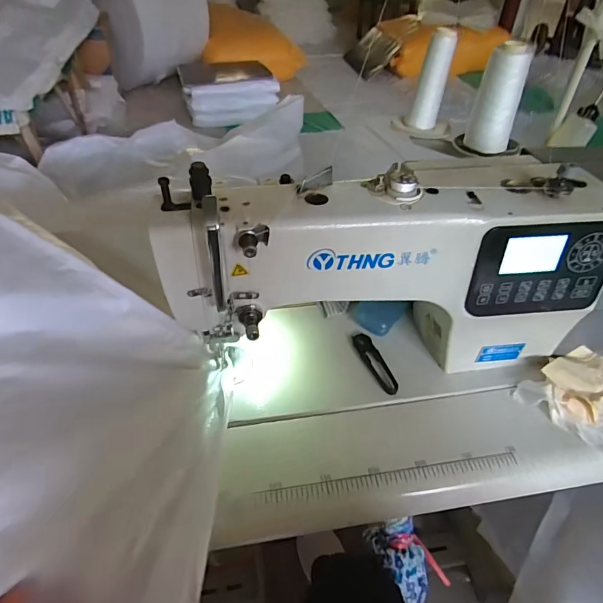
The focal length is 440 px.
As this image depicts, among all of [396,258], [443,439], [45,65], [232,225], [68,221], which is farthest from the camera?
[45,65]

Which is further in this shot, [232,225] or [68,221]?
[68,221]

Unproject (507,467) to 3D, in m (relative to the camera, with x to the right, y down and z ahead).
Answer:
(0.220, 0.177, 0.475)

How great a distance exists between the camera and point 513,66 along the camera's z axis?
28.12 inches

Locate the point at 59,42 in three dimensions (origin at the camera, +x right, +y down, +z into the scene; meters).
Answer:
(-1.228, -1.318, 2.258)

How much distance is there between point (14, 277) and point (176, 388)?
27.3 cm

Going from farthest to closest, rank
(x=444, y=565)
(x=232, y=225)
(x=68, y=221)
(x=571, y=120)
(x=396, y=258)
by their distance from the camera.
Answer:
1. (x=68, y=221)
2. (x=444, y=565)
3. (x=571, y=120)
4. (x=396, y=258)
5. (x=232, y=225)

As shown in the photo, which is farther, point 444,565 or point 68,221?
point 68,221

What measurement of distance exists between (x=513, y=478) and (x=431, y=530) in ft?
2.345

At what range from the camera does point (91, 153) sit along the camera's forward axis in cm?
199.8

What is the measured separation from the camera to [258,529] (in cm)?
42.3

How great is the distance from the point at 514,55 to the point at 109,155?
1.821m

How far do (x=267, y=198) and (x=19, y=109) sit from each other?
6.029 feet

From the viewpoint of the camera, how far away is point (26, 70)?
181.8cm

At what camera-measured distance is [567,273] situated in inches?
17.87

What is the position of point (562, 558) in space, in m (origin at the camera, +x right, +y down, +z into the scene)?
(0.379, 0.374, 0.646)

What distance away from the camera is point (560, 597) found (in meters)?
0.616

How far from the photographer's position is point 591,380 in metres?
0.540

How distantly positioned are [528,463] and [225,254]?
0.387m

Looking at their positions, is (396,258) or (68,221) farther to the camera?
(68,221)

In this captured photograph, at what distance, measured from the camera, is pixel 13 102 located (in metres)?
1.746

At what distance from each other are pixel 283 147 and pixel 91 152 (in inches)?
34.86

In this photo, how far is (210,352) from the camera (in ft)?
1.809
